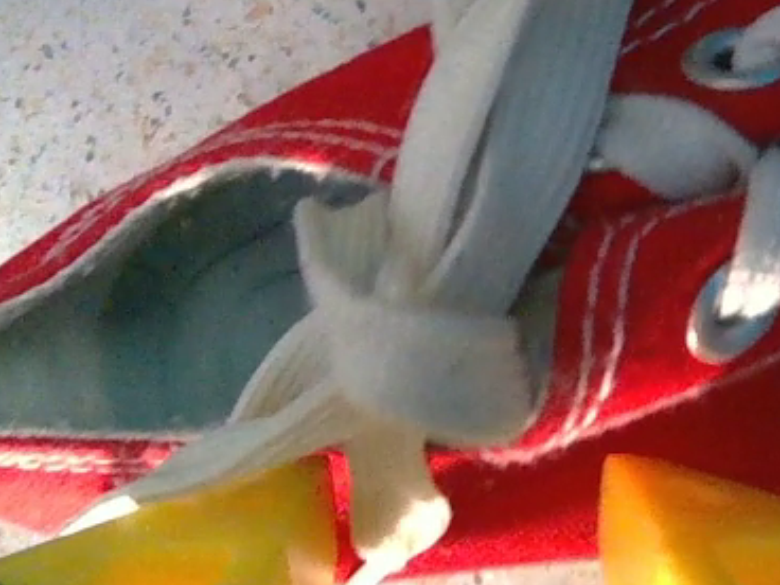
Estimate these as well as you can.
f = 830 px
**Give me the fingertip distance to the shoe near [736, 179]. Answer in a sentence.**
Distance is 4.9 cm.

